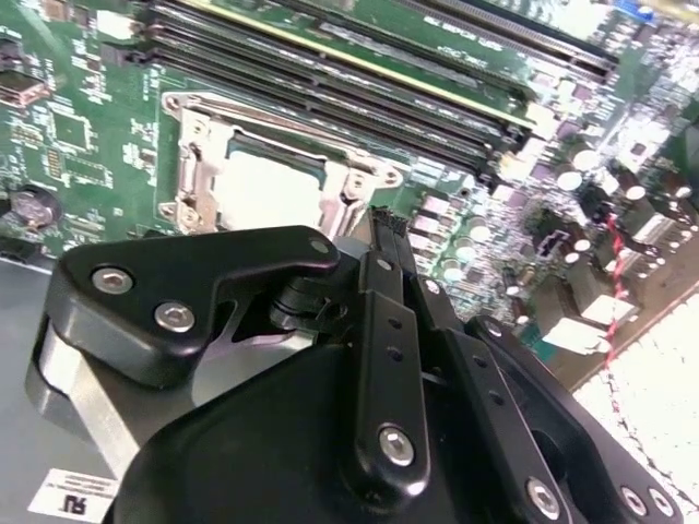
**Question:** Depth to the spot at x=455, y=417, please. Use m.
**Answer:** 0.084 m

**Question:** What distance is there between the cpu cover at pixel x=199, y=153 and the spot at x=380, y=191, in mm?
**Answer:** 79 mm

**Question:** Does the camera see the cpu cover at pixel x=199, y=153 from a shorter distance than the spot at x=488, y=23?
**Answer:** Nope

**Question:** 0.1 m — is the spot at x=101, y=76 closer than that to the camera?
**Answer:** Nope

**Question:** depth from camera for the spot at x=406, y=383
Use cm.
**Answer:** 7.8 cm

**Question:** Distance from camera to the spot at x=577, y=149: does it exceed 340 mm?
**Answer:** Nope

